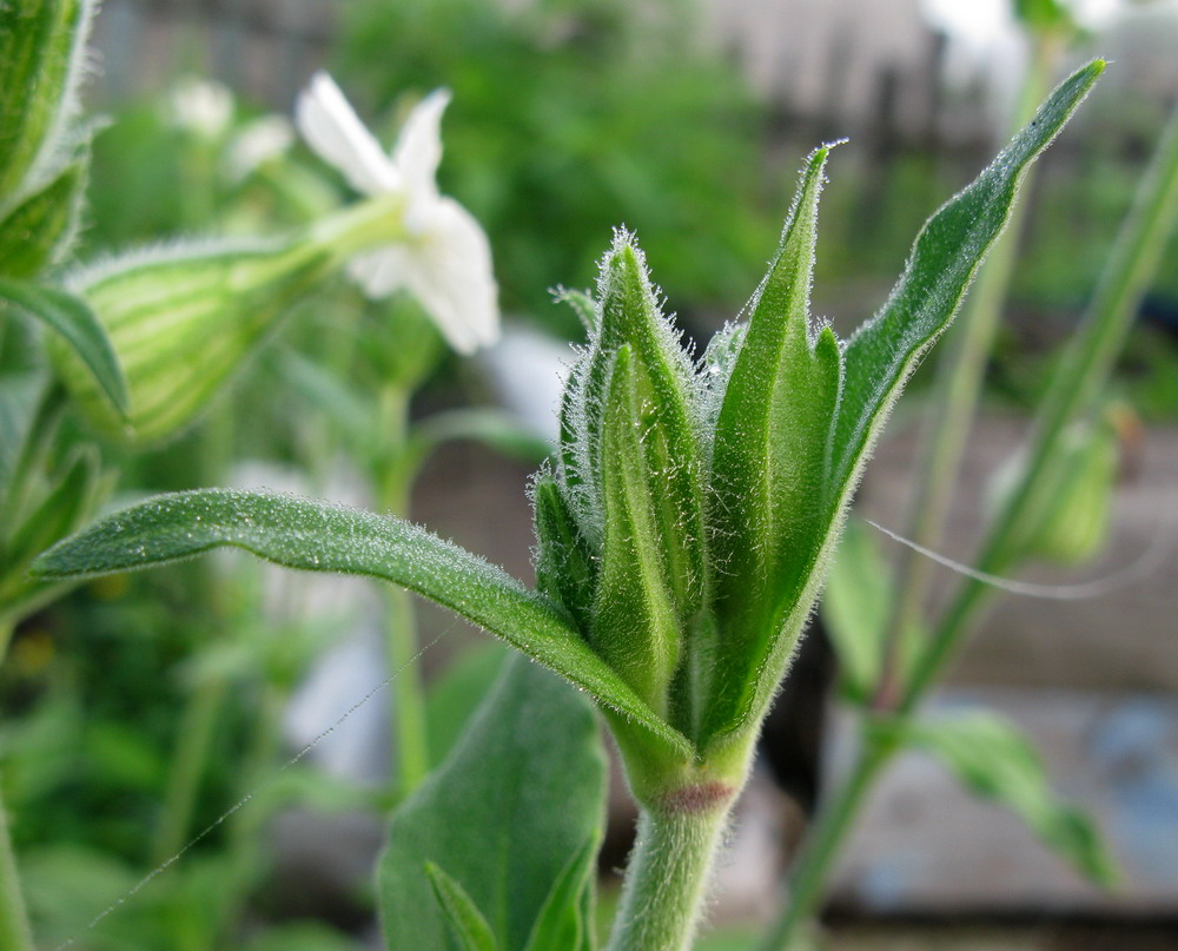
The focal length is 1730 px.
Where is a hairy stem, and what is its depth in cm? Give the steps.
Pixel: (402, 605)
Opposite edges: (391, 385), (409, 792)
Apparent span = sqrt((409 - 391)**2 + (792 - 385)**2) = 407 px
Real span ~ 4.6 cm
Distance = focal length * real span / apparent span = 1730 * 4.6 / 407 = 19.6 cm
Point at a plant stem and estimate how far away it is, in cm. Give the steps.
Pixel: (955, 398)
Opposite edges: (880, 705), (1050, 35)
Apparent span = sqrt((1050 - 880)**2 + (705 - 35)**2) = 691 px
Real span ~ 7.8 cm
Distance = focal length * real span / apparent span = 1730 * 7.8 / 691 = 19.5 cm
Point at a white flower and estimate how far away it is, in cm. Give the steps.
Pixel: (425, 222)
Opposite edges: (324, 73), (487, 344)
Apparent span = sqrt((487 - 324)**2 + (344 - 73)**2) = 316 px
Real span ~ 2.8 cm
Distance = focal length * real span / apparent span = 1730 * 2.8 / 316 = 15.3 cm
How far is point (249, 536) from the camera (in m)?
0.085
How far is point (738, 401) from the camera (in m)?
0.092
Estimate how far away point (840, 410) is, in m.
0.094
